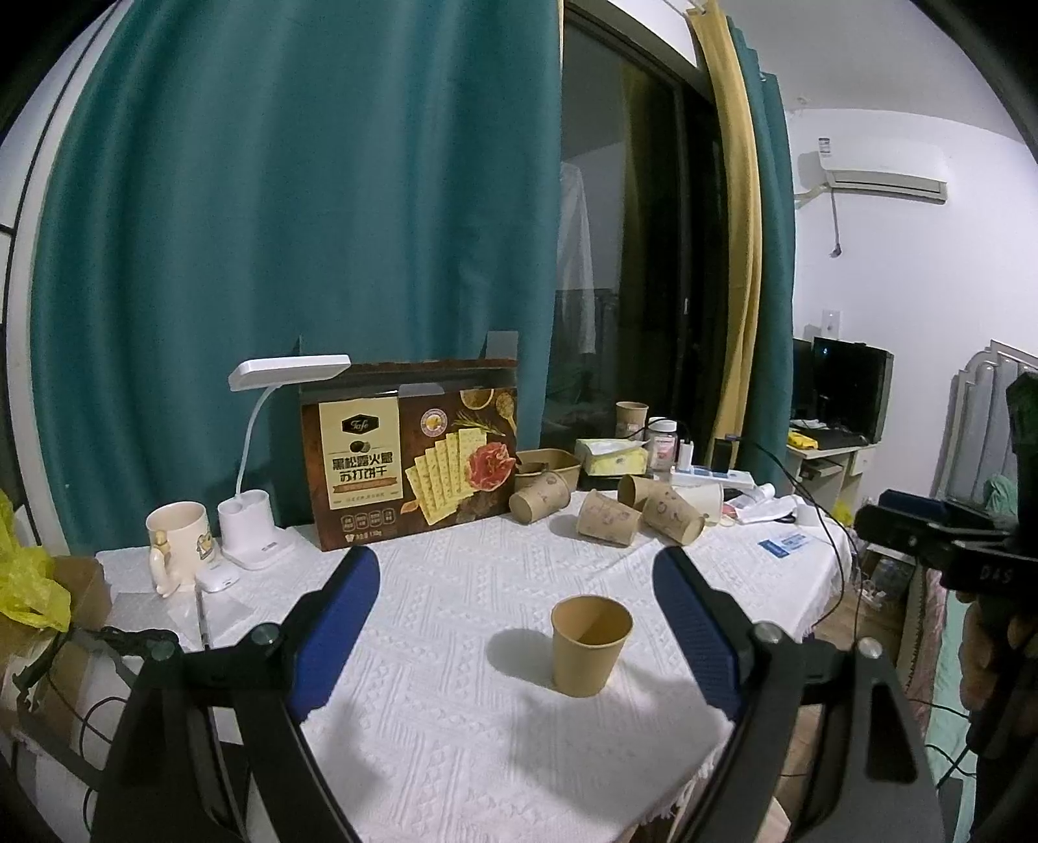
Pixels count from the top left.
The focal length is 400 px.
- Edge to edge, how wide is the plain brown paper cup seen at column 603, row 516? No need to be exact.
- I'd estimate 6 cm.
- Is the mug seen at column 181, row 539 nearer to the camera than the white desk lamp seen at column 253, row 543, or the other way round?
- That's the mug.
